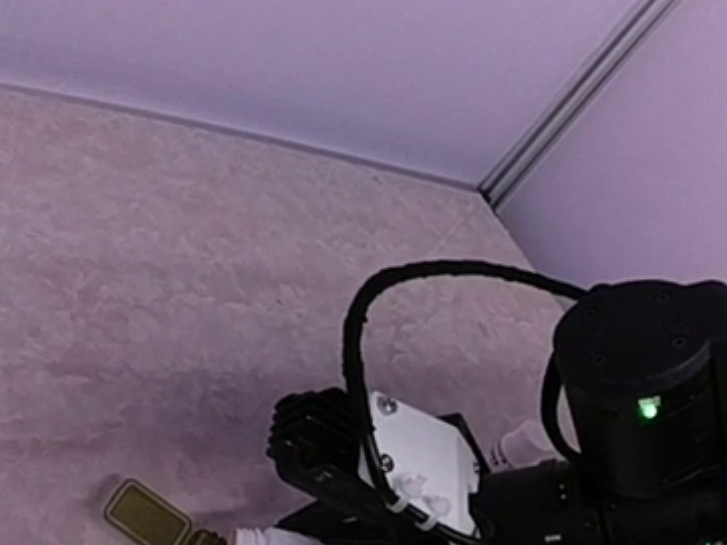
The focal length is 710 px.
Depth of the point at (723, 39) from the viewer? Answer: Approx. 759 mm.
How far does the point at (544, 270) sit from the point at (429, 97)? Answer: Approx. 291 mm.
Who is nearer to the camera, the point at (530, 159) or the point at (359, 87)? Answer: The point at (359, 87).
How far away does the point at (333, 131) sit from the point where this was shot? Answer: Approx. 788 mm.
Checking: how far is the point at (160, 362) from my camera right now? Answer: Approx. 431 mm.
Camera-to-point at (429, 97) range? Answer: Approx. 811 mm.
How much distance separates the camera from the point at (544, 270)? Answer: Approx. 937 mm.
